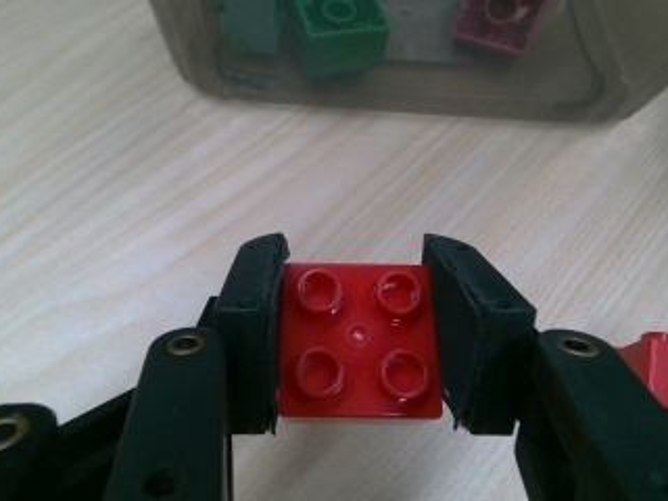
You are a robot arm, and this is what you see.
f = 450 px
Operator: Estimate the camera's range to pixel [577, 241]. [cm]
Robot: It's 16.8 centimeters away.
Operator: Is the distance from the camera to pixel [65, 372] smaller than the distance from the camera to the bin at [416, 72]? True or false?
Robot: true
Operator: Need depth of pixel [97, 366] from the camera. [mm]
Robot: That's 134 millimeters.
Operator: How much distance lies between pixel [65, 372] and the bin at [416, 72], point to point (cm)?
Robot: Around 15.4 centimeters, point to point.
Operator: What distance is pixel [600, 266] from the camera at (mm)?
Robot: 164 millimeters or so.
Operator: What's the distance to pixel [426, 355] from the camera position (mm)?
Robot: Around 92 millimeters.
